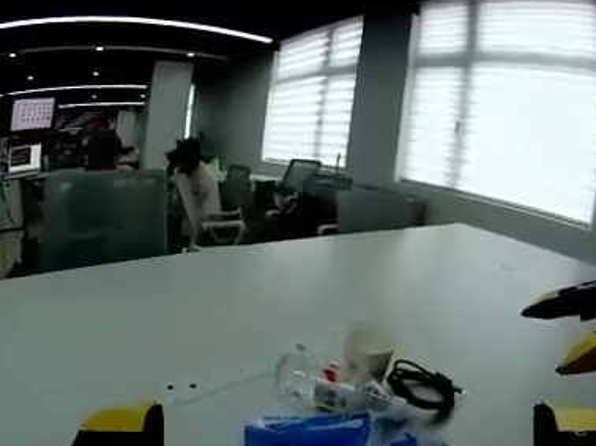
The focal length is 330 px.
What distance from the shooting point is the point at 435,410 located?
0.327 meters

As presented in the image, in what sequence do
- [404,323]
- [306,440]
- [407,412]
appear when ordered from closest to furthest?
[306,440]
[407,412]
[404,323]

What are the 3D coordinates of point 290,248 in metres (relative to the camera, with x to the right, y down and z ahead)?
(-0.018, 0.060, 0.805)

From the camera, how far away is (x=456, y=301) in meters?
0.563

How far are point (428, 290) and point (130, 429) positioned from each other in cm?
61.7

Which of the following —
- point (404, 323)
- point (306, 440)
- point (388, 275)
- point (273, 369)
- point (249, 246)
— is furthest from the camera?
point (249, 246)

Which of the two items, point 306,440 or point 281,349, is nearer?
point 306,440

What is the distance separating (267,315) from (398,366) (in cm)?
22.5

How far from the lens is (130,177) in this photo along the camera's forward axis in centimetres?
107.7

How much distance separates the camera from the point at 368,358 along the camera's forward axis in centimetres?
35.2

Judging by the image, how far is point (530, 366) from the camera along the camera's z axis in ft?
1.221

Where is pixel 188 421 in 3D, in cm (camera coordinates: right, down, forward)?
(-13.9, 22.1, 32.3)

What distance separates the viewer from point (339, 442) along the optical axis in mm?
277

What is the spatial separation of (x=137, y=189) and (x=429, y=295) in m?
0.999

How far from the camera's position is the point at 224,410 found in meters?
0.344

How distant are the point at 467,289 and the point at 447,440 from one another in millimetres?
391

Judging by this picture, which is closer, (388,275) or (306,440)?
(306,440)

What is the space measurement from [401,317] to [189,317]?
356mm

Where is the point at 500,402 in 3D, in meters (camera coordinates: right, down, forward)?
(0.247, 0.230, 0.320)

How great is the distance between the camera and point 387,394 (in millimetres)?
331

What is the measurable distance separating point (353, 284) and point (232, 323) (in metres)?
0.255

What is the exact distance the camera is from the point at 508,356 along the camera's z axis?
15.72 inches
